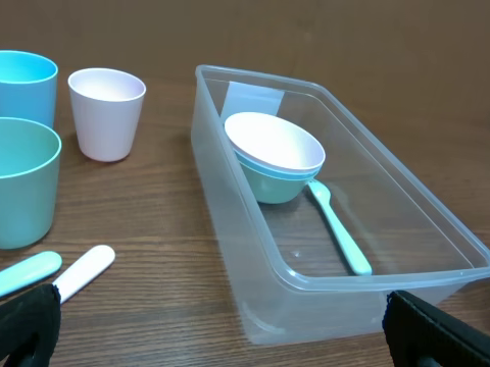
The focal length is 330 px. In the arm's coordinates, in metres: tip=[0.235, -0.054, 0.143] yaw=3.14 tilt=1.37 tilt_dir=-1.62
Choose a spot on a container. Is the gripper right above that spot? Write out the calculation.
Container: pixel (303, 302)
Spot straight below the gripper: below the image
Gap right in the image ≈ 0.070 m
Gap up in the image ≈ 0.059 m
Image right, in the arm's axes = (cos(yaw), sin(yaw)) = (cos(3.14), sin(3.14)) = (-1.000, 0.002)
Image up, in the arm's axes = (-sin(yaw), cos(yaw)) = (-0.002, -1.000)
Move = gap right * image right + gap up * image up = 0.070 * (-1.000, 0.002) + 0.059 * (-0.002, -1.000) = (-0.070, -0.059) m
New position = tip + move = (0.235, -0.054) + (-0.070, -0.059) = (0.165, -0.113) m
Length of the move = sqrt((-0.070)^2 + (-0.059)^2) = 0.092 m
Lined up (within 0.02 m)? 0.092 >= 0.02, so no
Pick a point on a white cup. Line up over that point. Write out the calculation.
White cup: pixel (106, 91)
Spot straight below the gripper: below the image
Gap right in the image ≈ -0.113 m
Gap up in the image ≈ 0.303 m
Image right, in the arm's axes = (cos(yaw), sin(yaw)) = (cos(3.14), sin(3.14)) = (-1.000, 0.002)
Image up, in the arm's axes = (-sin(yaw), cos(yaw)) = (-0.002, -1.000)
Move = gap right * image right + gap up * image up = -0.113 * (-1.000, 0.002) + 0.303 * (-0.002, -1.000) = (0.112, -0.303) m
New position = tip + move = (0.235, -0.054) + (0.112, -0.303) = (0.347, -0.357) m
Length of the move = sqrt(0.112^2 + (-0.303)^2) = 0.323 m
Lined up before moving (within 0.02 m)? 0.323 >= 0.02, so no
